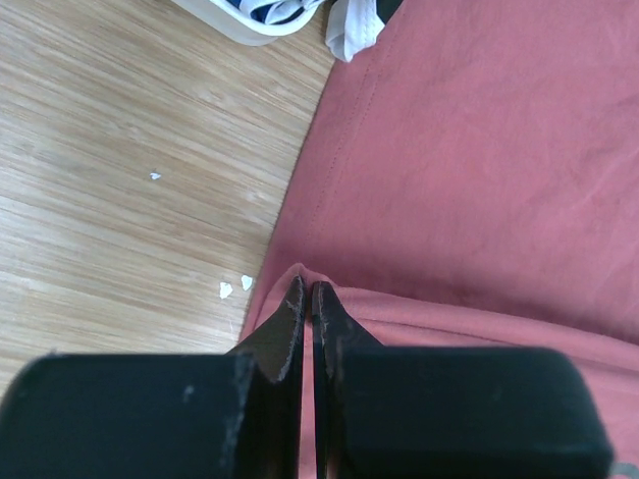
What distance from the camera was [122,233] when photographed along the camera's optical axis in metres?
0.168

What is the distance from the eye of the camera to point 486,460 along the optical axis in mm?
29

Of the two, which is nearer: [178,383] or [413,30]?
[178,383]

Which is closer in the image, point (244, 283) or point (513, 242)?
point (244, 283)

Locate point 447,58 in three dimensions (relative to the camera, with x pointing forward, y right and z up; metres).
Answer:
(0.204, 0.066, 0.093)

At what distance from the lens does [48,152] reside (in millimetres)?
153

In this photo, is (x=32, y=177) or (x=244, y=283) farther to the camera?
(x=244, y=283)

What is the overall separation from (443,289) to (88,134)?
193 millimetres

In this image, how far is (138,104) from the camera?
161mm

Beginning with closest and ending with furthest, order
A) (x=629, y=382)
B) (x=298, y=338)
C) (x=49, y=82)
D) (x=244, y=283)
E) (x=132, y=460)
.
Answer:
1. (x=132, y=460)
2. (x=298, y=338)
3. (x=49, y=82)
4. (x=244, y=283)
5. (x=629, y=382)

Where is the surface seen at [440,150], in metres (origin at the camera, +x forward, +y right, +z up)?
(0.212, 0.064, 0.047)

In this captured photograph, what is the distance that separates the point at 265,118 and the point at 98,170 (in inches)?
2.85

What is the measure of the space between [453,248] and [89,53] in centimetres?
19.6

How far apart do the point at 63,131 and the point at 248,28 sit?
0.085 m

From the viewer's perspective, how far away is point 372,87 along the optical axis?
0.634 ft

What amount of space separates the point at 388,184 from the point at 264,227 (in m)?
0.068

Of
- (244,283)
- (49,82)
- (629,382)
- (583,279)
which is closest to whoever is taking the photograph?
(49,82)

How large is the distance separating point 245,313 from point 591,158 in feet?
0.761

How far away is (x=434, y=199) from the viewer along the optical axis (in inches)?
8.55

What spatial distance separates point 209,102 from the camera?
0.557 feet

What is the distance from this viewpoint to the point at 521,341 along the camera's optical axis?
24.6 cm

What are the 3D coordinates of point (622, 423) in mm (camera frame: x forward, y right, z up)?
(310, 238, -145)

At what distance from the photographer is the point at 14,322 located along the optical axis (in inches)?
6.27
